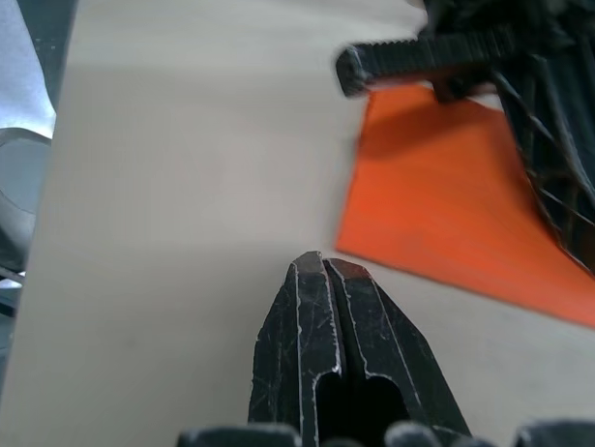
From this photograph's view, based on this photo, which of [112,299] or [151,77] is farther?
[151,77]

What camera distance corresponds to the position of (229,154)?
0.120 meters

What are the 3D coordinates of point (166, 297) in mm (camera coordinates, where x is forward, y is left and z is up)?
(95, 33, -19)

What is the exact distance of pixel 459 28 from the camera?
114 millimetres

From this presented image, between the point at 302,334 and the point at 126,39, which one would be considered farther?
the point at 126,39

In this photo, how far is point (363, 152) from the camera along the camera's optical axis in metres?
0.127

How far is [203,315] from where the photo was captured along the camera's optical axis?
0.307 ft

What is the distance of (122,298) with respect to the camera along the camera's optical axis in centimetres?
9.4

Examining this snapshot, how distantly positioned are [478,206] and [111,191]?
11.2 cm

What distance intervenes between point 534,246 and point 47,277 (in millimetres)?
137

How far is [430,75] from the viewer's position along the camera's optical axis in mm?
105

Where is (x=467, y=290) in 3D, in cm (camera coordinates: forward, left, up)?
(10.8, -4.9, -1.9)

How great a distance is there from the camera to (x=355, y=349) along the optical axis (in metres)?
0.061

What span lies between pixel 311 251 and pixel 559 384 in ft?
0.244

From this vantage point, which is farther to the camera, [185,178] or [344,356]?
[185,178]

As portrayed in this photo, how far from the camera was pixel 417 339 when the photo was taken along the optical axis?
0.217 ft

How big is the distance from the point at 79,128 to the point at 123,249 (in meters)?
0.044

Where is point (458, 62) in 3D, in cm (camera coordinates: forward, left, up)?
(10.4, -4.5, 4.5)

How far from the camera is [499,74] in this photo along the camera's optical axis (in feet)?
0.368

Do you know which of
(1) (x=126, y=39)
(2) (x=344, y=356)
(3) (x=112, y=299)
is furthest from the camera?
(1) (x=126, y=39)

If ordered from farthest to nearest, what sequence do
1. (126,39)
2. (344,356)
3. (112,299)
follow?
(126,39) → (112,299) → (344,356)

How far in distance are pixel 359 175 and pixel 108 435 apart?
0.311 ft

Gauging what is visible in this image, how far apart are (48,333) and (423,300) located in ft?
0.311
